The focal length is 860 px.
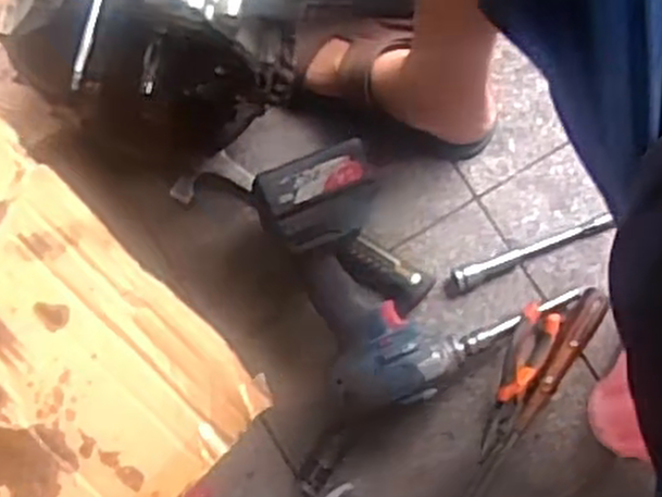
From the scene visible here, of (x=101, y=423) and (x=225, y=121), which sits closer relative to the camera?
(x=101, y=423)

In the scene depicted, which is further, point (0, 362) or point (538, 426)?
point (538, 426)

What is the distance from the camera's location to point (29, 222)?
521mm

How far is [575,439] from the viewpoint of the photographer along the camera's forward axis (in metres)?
0.819

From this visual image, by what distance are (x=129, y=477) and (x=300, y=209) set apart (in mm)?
352

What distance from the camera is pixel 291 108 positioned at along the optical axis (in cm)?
86.9

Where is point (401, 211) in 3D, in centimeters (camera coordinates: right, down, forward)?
(7.3, -3.7, 88.8)

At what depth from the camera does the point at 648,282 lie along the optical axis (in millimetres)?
435

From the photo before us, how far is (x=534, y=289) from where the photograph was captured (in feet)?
2.807

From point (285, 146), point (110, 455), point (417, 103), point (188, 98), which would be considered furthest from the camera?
point (285, 146)

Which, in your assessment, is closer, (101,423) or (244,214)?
(101,423)

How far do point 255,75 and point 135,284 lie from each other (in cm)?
24.1

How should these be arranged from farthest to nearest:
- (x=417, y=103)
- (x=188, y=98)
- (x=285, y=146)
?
(x=285, y=146) > (x=417, y=103) > (x=188, y=98)

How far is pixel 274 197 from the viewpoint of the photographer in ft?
2.571

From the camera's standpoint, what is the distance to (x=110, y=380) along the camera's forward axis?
50.0cm

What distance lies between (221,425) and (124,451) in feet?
0.187

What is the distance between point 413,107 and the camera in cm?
81.7

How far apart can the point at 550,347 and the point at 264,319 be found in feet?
0.930

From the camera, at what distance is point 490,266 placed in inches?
33.82

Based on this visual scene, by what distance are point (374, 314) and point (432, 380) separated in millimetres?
84

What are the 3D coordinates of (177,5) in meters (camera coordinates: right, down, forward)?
(-0.105, -0.166, 0.617)

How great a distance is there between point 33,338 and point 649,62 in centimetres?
37.6

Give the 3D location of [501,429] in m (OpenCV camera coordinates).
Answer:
(0.165, 0.175, 0.819)
